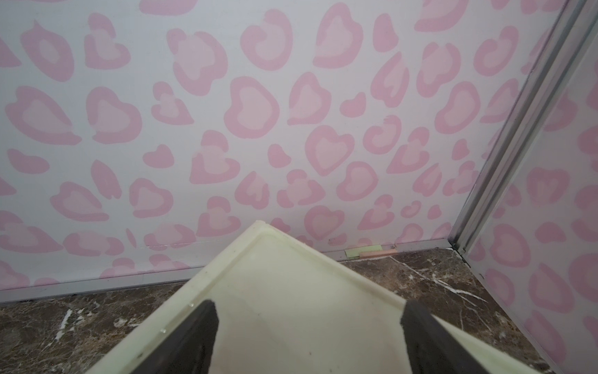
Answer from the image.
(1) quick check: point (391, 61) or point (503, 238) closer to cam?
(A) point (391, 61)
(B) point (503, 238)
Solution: (A) point (391, 61)
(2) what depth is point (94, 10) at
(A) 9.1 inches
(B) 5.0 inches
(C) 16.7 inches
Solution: (A) 9.1 inches
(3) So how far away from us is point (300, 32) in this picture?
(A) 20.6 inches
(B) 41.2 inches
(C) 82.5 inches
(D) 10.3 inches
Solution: (D) 10.3 inches
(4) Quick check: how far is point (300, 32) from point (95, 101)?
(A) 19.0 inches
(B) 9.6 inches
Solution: (B) 9.6 inches
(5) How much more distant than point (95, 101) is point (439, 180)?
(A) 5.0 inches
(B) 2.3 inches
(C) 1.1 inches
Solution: (A) 5.0 inches
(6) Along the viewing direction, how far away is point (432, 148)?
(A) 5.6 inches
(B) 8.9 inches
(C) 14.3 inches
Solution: (C) 14.3 inches
